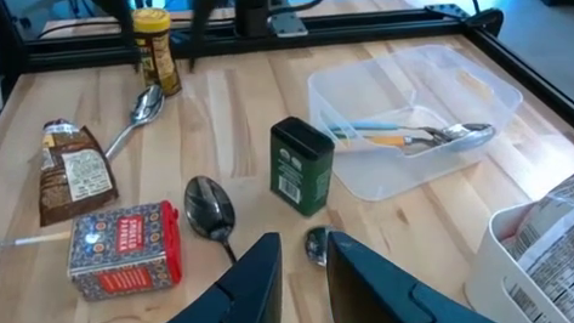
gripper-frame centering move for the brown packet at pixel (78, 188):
left by 215 millimetres, down by 90 millimetres
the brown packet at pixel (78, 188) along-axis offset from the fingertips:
285 millimetres
